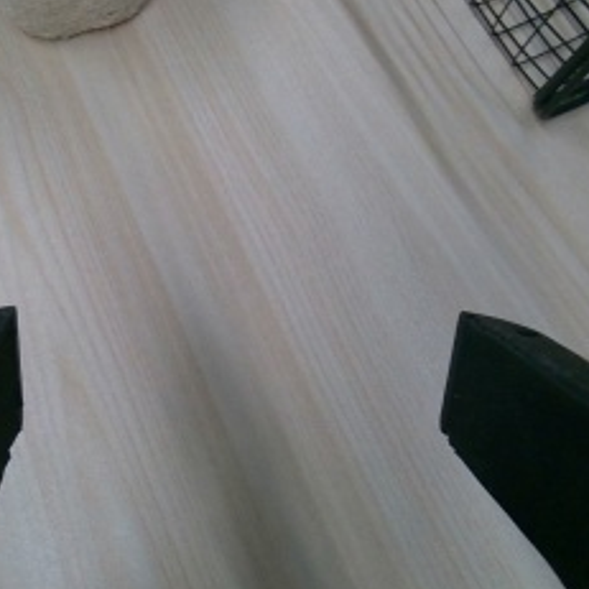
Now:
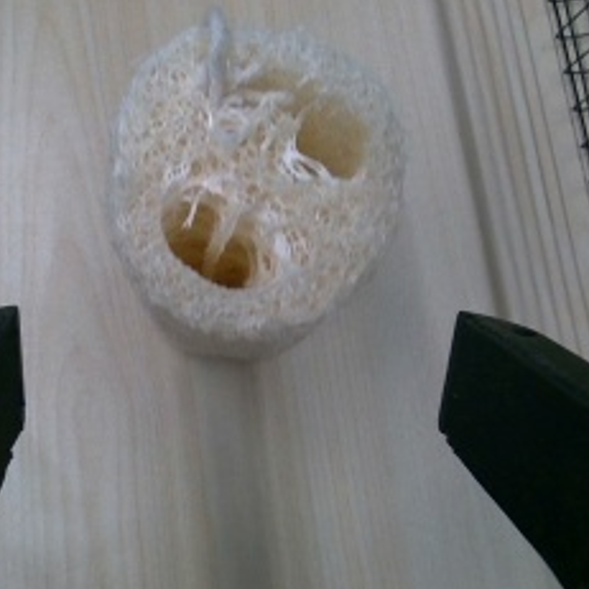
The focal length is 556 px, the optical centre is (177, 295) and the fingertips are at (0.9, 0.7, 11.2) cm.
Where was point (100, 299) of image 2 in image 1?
out of view
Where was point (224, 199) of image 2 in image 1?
out of view
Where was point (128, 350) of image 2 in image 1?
[5, 57]
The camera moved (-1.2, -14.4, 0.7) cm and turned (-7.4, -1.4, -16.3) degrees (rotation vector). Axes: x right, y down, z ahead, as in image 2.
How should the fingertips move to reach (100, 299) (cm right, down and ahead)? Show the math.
Same point in image 1: out of view, so can't triangulate
Estimated depth ≈ 18.5 cm
Right of the camera = (x - centre x) × depth / focal length = (100 - 177) × 18.5 / 556 = -2.6 cm
Down from the camera = (y - centre y) × depth / focal length = (299 - 295) × 18.5 / 556 = 0.1 cm
From the fingertips = (right, down, depth) - fingertips = (-2.6, 0.1, 18.5) - (0.9, 0.7, 11.2) = (-3.5, -0.6, 7.3) cm
Would closing now pinch that exact spot? no
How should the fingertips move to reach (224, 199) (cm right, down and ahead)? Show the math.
Same point in image 1: out of view, so can't triangulate
Estimated depth ≈ 10.7 cm
Right of the camera = (x - centre x) × depth / focal length = (224 - 177) × 10.7 / 556 = 0.9 cm
Down from the camera = (y - centre y) × depth / focal length = (199 - 295) × 10.7 / 556 = -1.8 cm
From the fingertips = (right, down, depth) - fingertips = (0.9, -1.8, 10.7) - (0.9, 0.7, 11.2) = (0.0, -2.5, -0.5) cm
Would closing now pinch that exact spot? no
